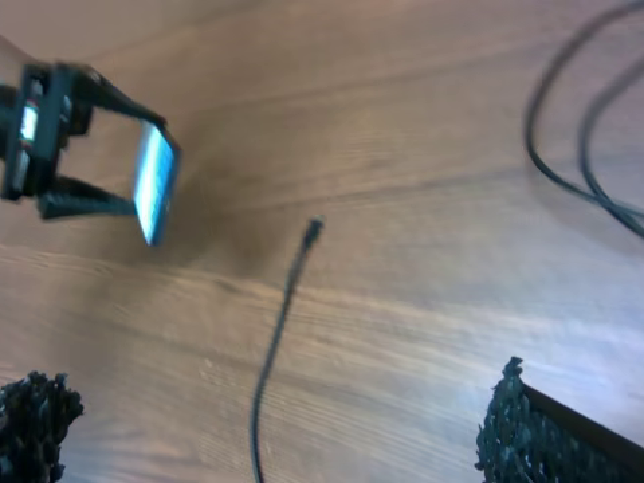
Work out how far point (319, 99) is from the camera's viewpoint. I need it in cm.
Around 45.3 cm

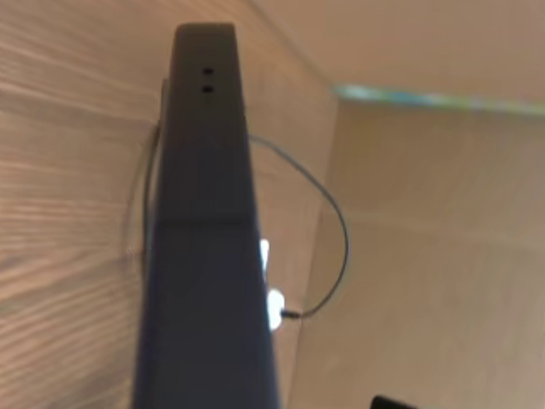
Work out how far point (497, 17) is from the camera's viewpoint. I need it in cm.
Around 56.3 cm

